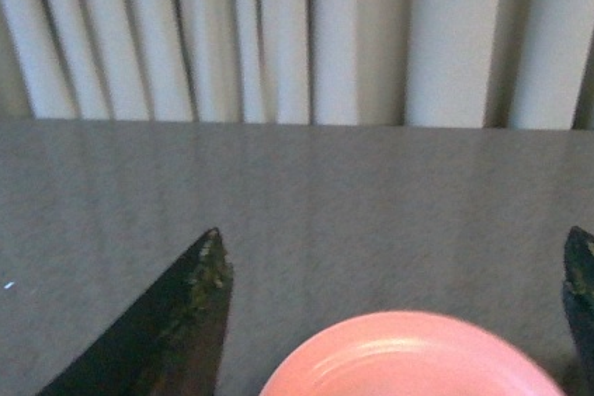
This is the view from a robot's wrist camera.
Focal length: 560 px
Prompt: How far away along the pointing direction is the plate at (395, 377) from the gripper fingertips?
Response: About 15.3 cm.

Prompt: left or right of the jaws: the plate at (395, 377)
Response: Confirmed: right.

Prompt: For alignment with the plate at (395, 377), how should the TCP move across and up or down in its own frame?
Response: Move the gripper 3.1 cm to the right and 25.9 cm down.

